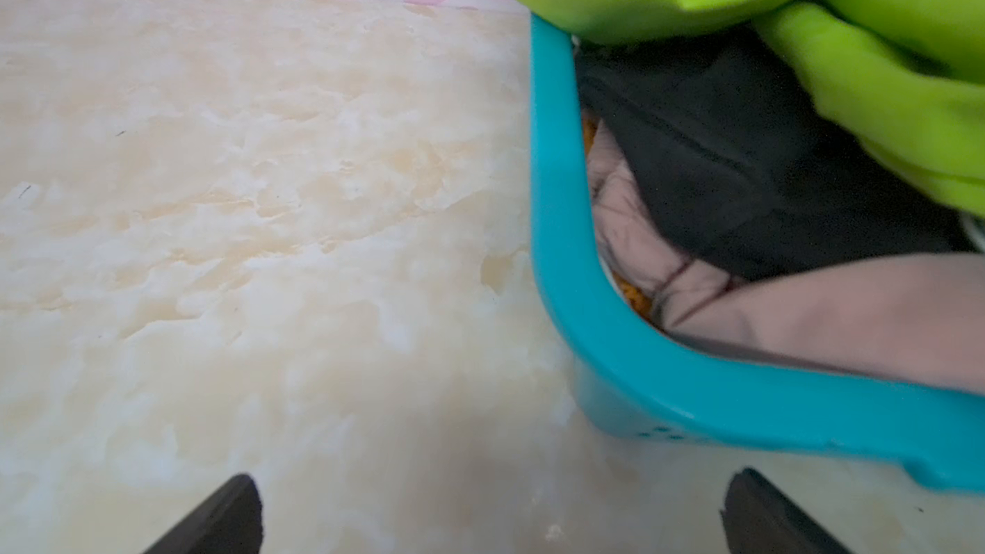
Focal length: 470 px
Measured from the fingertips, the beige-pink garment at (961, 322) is 0.092 m away.
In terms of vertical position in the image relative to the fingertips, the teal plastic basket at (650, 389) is further up.
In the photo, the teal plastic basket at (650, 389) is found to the right of the gripper.
